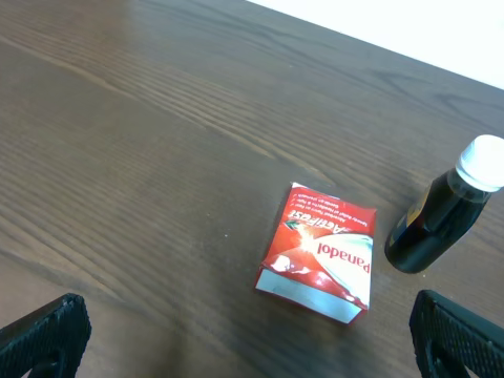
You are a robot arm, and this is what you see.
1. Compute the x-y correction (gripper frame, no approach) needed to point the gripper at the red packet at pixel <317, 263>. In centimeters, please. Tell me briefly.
Shift 5.0 centimeters to the right and 6.8 centimeters down.
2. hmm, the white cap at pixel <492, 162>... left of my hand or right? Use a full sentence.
With the gripper as reference, the white cap at pixel <492, 162> sits to the right.
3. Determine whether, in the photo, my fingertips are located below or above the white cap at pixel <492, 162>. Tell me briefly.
The fingertips appear below the white cap at pixel <492, 162> in the photo.
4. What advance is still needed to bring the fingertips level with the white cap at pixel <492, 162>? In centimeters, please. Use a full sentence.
Along the gripper's pointing direction, the white cap at pixel <492, 162> lies ahead of the fingertips by 11.3 centimeters.
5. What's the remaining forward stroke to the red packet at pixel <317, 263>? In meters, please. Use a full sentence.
Ignoring sideways offset, the red packet at pixel <317, 263> is ahead of the fingertips along the tool axis by 0.107 meters.
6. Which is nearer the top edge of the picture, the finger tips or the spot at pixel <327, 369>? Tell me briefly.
The finger tips are closer to the top edge than the spot at pixel <327, 369>.
